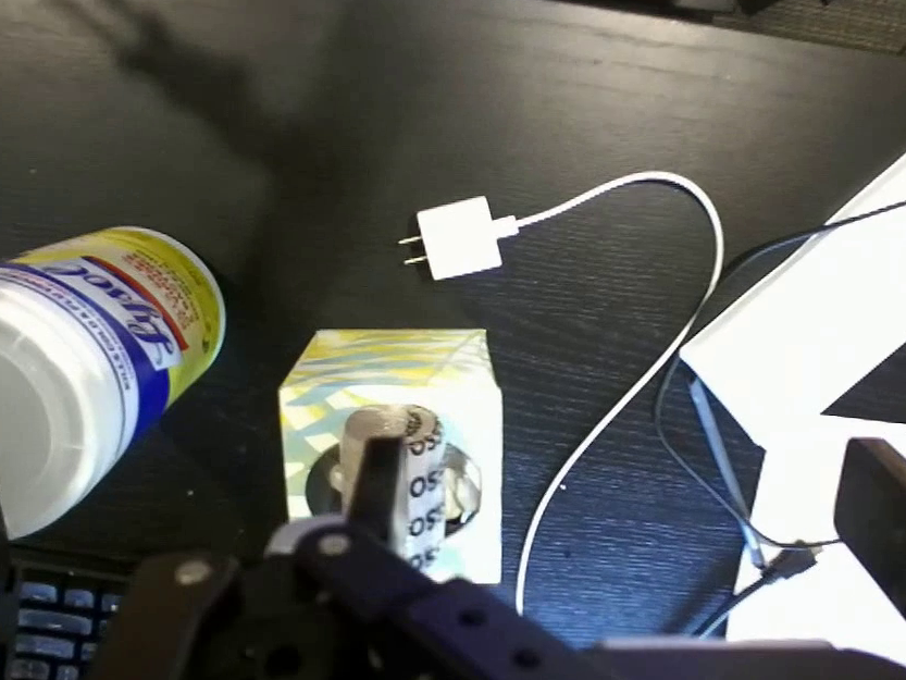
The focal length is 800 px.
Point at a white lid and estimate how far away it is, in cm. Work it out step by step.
Pixel: (49, 408)
Endpoints: (7, 285), (75, 502)
Span in the image = √((75 − 7)² + (502 − 285)²) = 227 px
Actual span ≈ 9.5 cm
Depth = focal length × actual span ÷ span in the image = 800 × 9.5 ÷ 227 = 33.5 cm
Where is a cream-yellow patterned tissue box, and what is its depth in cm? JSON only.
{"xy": [363, 368], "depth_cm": 43.1}
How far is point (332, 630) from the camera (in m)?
0.109
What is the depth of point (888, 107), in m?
0.497
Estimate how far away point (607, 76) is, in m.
0.485
